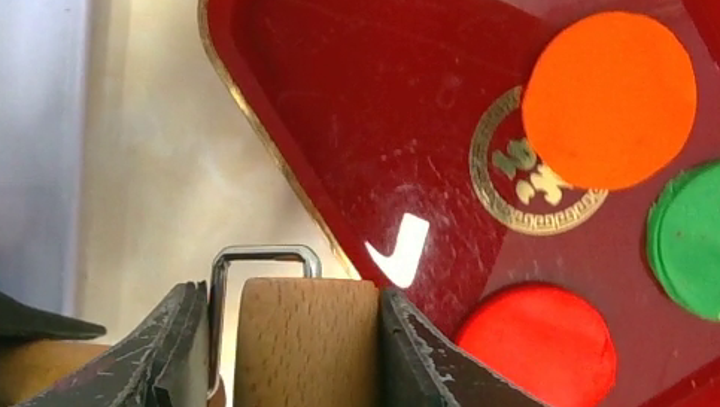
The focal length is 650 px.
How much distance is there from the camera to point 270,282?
11.1cm

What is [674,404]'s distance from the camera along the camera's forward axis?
259 millimetres

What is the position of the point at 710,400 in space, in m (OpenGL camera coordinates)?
(0.134, -0.076, -0.256)

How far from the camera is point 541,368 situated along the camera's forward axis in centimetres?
24.4

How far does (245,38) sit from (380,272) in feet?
0.32

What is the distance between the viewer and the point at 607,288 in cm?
25.0

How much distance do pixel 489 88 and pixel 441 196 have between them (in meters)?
0.04

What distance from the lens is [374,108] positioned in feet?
0.77

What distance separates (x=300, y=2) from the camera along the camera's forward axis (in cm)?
22.7

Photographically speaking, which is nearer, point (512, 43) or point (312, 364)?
point (312, 364)

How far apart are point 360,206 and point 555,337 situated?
87 mm

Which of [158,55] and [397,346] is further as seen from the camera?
[158,55]

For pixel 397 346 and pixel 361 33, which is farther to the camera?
pixel 361 33

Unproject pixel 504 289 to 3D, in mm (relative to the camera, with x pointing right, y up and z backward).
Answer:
(53, -32, -245)

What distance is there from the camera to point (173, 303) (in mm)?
125

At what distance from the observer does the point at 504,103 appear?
23.9cm

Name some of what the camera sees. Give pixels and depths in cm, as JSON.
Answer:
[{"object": "red tray", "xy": [351, 118], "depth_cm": 23.3}, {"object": "red disc", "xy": [535, 346], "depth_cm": 24.3}, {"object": "orange disc", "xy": [607, 97], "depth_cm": 23.8}]

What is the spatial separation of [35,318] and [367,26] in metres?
0.14
